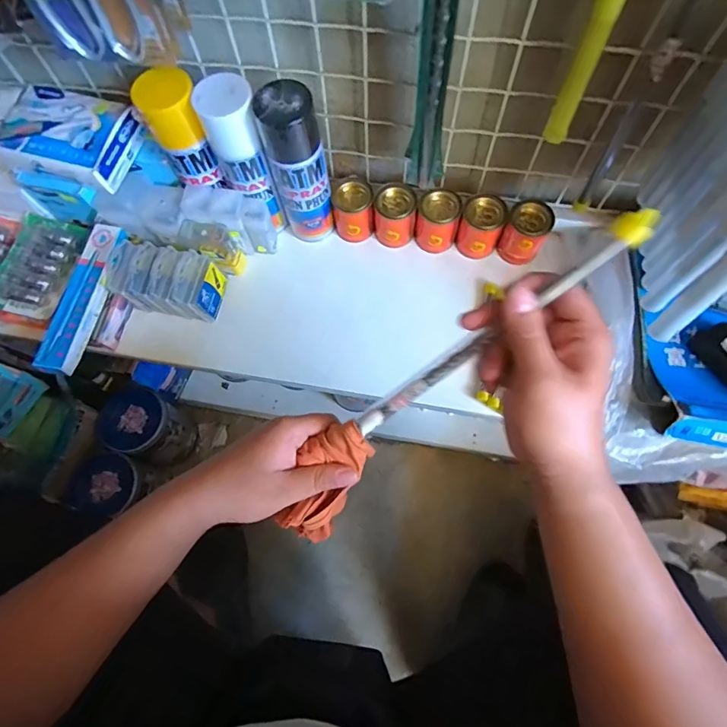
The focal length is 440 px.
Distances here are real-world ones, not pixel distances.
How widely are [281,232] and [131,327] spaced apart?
244 mm

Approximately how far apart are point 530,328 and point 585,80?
0.268 metres

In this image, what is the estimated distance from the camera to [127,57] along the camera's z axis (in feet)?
1.408

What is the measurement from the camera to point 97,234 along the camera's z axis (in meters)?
0.574

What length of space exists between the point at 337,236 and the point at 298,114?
0.201 metres

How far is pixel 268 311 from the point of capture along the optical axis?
63.4 centimetres

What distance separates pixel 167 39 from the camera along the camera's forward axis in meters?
0.431

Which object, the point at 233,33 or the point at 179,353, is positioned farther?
the point at 179,353

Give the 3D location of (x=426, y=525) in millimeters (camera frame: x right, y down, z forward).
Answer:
(118, 304, 821)

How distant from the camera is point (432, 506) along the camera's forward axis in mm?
828

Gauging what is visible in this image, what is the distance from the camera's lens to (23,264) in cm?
56.6

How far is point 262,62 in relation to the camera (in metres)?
0.508

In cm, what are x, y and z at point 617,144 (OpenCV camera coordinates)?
(26.5, -22.9, 45.7)

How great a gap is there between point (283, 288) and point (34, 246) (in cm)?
32.5

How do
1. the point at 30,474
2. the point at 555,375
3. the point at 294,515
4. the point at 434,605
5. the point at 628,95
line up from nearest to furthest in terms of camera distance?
the point at 555,375 → the point at 294,515 → the point at 628,95 → the point at 30,474 → the point at 434,605

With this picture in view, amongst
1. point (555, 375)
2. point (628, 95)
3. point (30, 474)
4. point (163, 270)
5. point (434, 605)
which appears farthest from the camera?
point (434, 605)

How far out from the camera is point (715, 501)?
649 mm

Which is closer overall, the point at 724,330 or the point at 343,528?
the point at 724,330

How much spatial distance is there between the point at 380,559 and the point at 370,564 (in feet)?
0.068

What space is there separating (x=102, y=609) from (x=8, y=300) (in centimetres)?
44.0

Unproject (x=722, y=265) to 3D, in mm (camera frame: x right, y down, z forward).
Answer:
(282, -77, 343)

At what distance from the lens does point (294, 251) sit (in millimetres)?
628

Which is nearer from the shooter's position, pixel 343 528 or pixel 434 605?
pixel 434 605
